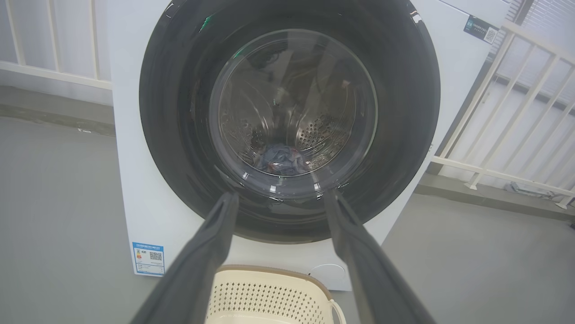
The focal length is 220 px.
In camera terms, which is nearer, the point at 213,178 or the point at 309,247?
the point at 213,178

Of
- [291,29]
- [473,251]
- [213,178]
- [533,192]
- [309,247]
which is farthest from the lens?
[533,192]

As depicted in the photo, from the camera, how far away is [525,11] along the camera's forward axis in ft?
3.43

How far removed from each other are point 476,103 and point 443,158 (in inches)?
15.47

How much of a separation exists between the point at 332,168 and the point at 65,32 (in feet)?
4.43

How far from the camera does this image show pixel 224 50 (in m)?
0.32

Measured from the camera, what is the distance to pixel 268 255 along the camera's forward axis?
1.756 feet

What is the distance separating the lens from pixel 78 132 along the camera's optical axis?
1.05 metres

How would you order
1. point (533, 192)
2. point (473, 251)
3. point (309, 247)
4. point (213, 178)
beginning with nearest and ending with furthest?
point (213, 178), point (309, 247), point (473, 251), point (533, 192)

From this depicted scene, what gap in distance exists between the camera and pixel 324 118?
1.359 feet

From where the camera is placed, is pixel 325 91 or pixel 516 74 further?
pixel 516 74

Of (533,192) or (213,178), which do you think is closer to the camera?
(213,178)

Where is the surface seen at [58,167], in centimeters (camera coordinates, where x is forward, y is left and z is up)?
(82.1, 92.1, 2.6)

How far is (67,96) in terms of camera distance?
3.621 feet

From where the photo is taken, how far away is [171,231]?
47.5cm

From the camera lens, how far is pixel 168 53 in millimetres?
293

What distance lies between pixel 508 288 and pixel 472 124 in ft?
3.39

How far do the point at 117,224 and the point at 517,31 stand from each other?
2.05 m

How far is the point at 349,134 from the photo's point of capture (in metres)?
0.43

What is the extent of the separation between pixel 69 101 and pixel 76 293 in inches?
45.26

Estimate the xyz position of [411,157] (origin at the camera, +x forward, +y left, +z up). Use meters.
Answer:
(0.396, -0.222, 0.029)

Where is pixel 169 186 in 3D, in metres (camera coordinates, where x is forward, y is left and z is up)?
(0.421, 0.234, -0.026)

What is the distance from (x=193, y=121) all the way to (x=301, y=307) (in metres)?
0.48
